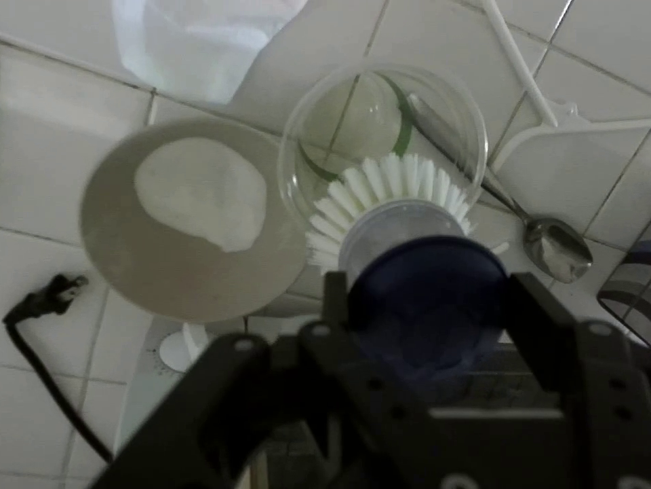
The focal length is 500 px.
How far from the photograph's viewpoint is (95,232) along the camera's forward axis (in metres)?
0.271

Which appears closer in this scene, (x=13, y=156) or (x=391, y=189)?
(x=391, y=189)

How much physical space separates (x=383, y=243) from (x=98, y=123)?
209mm

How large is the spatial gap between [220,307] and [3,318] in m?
0.151

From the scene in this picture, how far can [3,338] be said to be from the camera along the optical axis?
0.353 meters

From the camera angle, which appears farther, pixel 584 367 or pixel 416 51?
pixel 416 51

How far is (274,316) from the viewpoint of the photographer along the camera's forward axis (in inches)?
14.39

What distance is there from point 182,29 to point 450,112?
17.2 cm

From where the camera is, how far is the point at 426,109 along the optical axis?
0.322 metres

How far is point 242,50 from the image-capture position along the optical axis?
274mm

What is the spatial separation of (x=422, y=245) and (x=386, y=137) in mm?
187

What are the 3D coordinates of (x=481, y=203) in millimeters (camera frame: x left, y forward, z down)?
(-114, 360, -30)

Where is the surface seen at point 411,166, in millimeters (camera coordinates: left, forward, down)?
(-37, 209, -33)

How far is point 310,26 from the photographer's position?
0.950 ft

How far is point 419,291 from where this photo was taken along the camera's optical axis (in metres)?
0.151

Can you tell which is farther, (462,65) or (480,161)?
(480,161)

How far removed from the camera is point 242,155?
29.6cm
